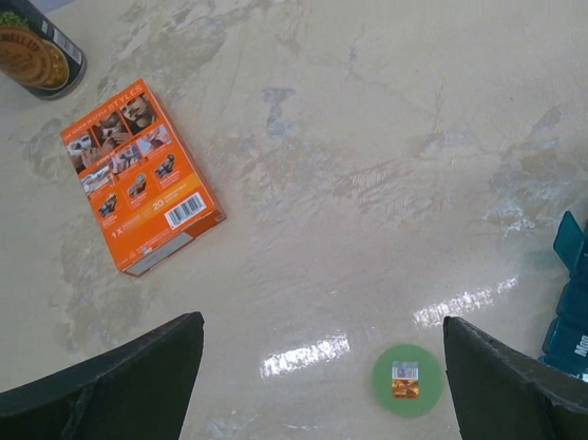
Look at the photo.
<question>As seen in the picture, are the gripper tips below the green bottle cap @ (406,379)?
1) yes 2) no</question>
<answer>2</answer>
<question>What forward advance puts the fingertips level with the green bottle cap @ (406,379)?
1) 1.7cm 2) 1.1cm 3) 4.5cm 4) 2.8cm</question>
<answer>3</answer>
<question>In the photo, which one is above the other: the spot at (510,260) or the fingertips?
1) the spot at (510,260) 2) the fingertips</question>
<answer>1</answer>
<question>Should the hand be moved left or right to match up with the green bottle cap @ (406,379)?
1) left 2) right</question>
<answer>2</answer>
